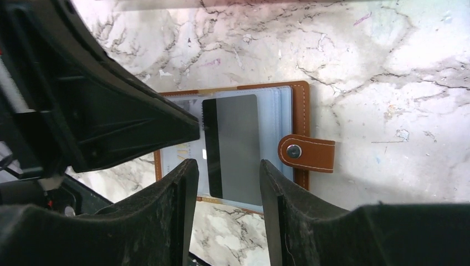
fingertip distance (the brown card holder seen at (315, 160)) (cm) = 6
